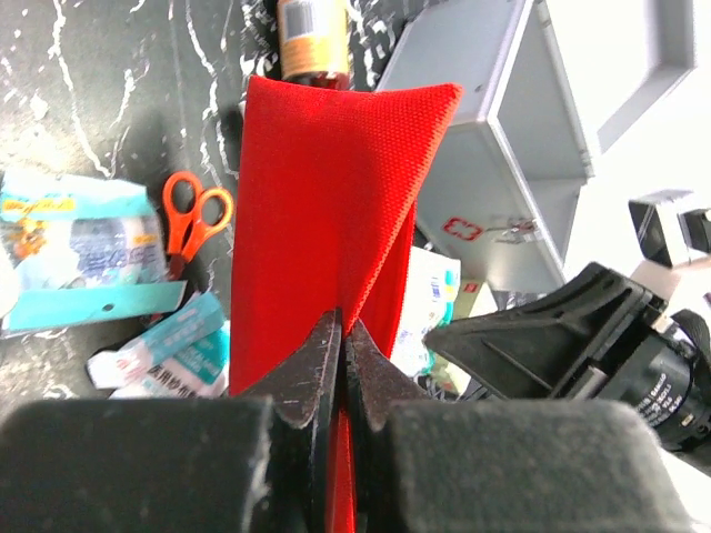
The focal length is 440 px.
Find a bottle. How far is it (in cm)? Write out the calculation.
Pixel: (312, 24)
Endpoints: (280, 44), (347, 44)
Apparent size = 347 - 280 = 67 px
Real size: about 4.2 cm
Distance from the camera = focal length * real size / apparent size = 440 * 4.2 / 67 = 27.6 cm
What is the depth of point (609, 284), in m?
0.250
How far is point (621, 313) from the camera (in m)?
0.237
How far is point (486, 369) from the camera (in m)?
0.271
